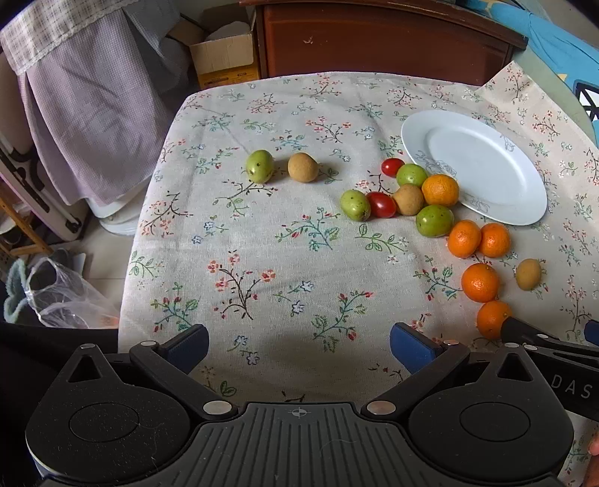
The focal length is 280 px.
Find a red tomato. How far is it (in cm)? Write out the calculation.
Pixel: (383, 206)
Endpoints: (378, 191), (386, 217)
Apparent span = √((386 − 378)² + (217 − 191)²) = 27 px
Physical span ≈ 2.4 cm
Distance = focal length × physical span ÷ apparent span = 280 × 2.4 ÷ 27 = 24.9 cm
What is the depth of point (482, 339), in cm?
17.6
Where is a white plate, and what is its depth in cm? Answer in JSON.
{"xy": [500, 183], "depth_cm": 26.3}
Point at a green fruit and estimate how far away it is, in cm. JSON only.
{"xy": [435, 218], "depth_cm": 21.2}
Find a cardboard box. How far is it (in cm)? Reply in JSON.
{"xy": [229, 60], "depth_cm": 44.0}
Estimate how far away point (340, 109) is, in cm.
33.4
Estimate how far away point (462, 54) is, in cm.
32.7
